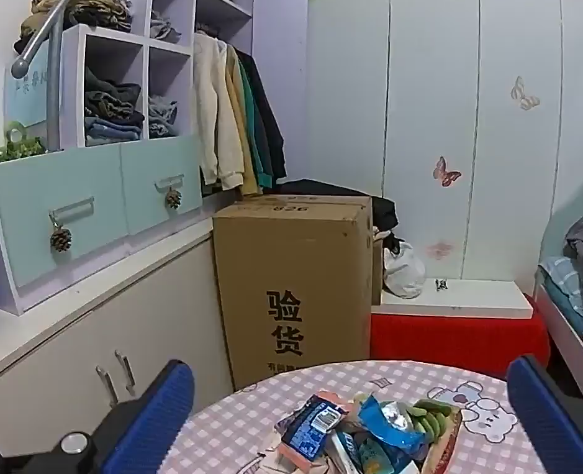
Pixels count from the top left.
- what is the distance from camera to the point at 400,341 minus the distance to the point at 298,391
[mm] Leave out the unit.
= 907
- depth from camera for the point at 72,288
[mm] Leave out the unit.
= 751
- What depth would a depth sensor at the camera report for the point at 362,107 (mm)? Leave out the unit.
= 1580
- Quick one: depth of the point at 249,425 (mm)? Leave out the unit.
= 453
- Which is more close to camera, the point at 357,192 or the point at 362,300?
= point at 362,300
